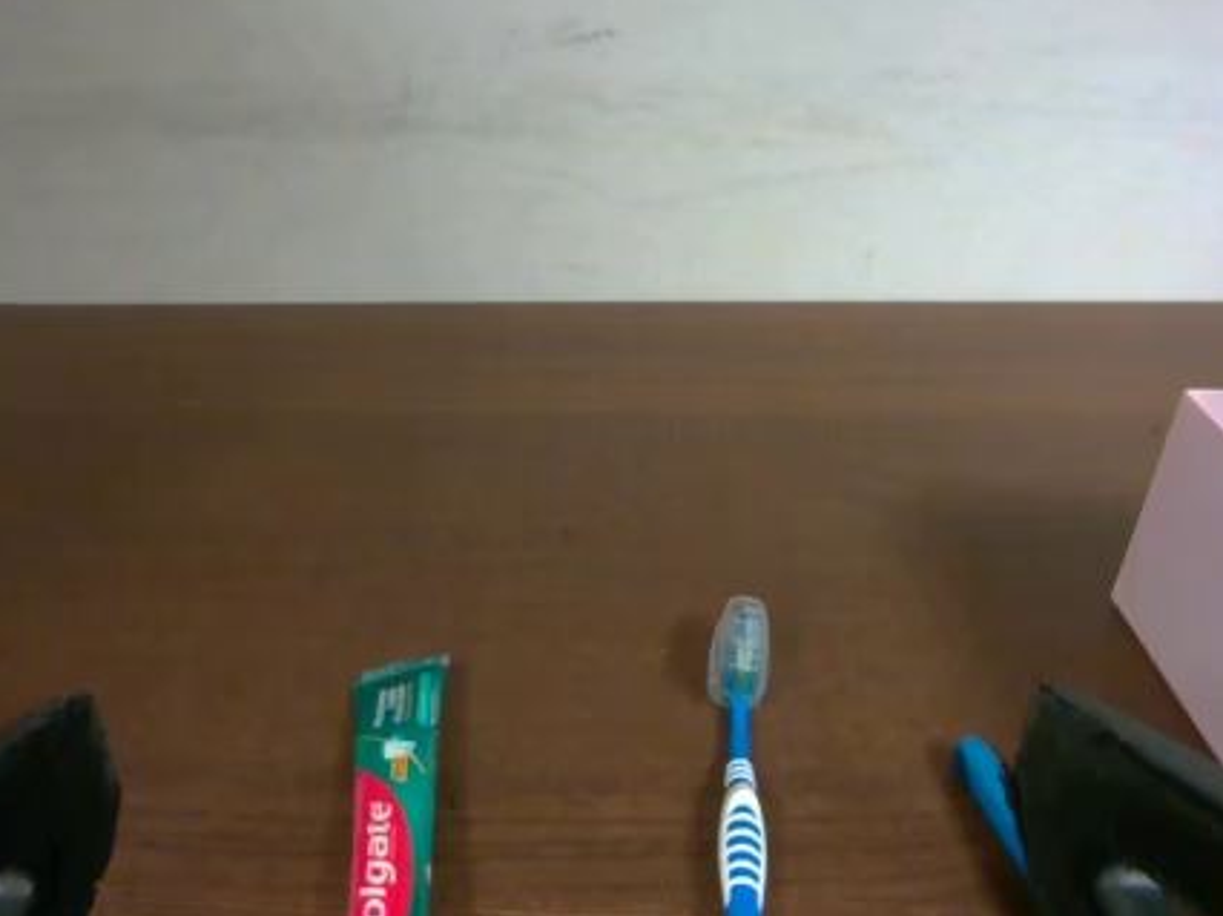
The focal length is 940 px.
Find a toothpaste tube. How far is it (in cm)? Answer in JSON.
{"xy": [391, 690], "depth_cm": 31.5}
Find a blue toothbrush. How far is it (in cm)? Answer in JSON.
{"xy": [744, 636], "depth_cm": 32.1}
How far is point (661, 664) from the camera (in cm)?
33.8
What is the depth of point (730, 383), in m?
0.528
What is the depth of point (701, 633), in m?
0.352
